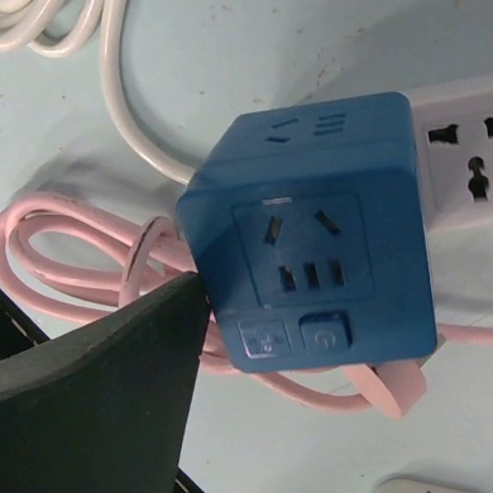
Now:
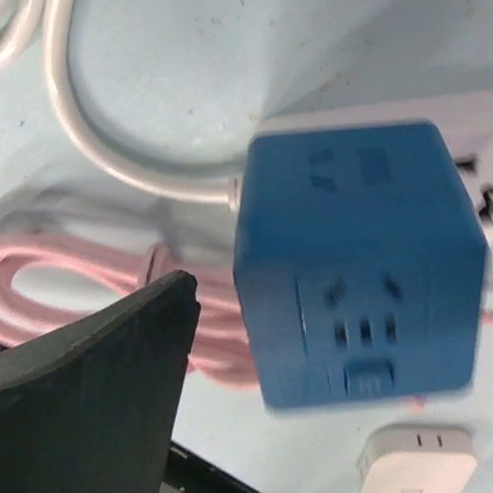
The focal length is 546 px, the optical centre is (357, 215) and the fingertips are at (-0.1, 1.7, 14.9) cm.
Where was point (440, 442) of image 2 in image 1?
out of view
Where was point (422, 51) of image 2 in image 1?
[413, 40]
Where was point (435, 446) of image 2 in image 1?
out of view
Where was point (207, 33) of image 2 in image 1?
[219, 19]
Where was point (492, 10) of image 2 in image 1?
out of view
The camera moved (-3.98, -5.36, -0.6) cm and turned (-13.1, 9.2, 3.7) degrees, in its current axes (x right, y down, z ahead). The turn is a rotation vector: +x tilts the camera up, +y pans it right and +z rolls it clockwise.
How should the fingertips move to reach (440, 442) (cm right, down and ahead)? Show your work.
Same point in image 1: out of view, so can't triangulate
Estimated depth ≈ 32.2 cm
Right of the camera = (x - centre x) * depth / focal length = (440 - 357) * 32.2 / 546 = 4.9 cm
Down from the camera = (y - centre y) * depth / focal length = (442 - 215) * 32.2 / 546 = 13.4 cm
Offset = (right, down, depth) - fingertips = (4.9, 13.4, 32.2) - (-0.1, 1.7, 14.9) = (5.0, 11.7, 17.3) cm
Between the fingers? no
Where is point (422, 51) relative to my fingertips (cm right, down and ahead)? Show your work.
Same point in image 1: (413, 40)
Lens distortion: small
Corrected for the turn = (413, 40) rotated by (13.1, -9.2, -3.7) degrees = (309, -112)
Parallax in y = -112 - 51 = -163 px
Pixels from centre = -112 - 215 = -327 px
Depth = (focal length * move down - pixels from centre * move ahead) / parallax = (546 * (-5.36) - (-327) * (-0.6)) / (-163) = (-2926.56 - 196.2) / (-163) = -3122.76 / (-163) = 19.2 cm
Right of the camera = (x - centre x) * depth / focal length = (422 - 357) * 19.2 / 546 = 2.3 cm
Down from the camera = (y - centre y) * depth / focal length = (51 - 215) * 19.2 / 546 = -5.8 cm
Offset = (right, down, depth) - fingertips = (2.3, -5.8, 19.2) - (-0.1, 1.7, 14.9) = (2.4, -7.5, 4.3) cm
Between the fingers? no
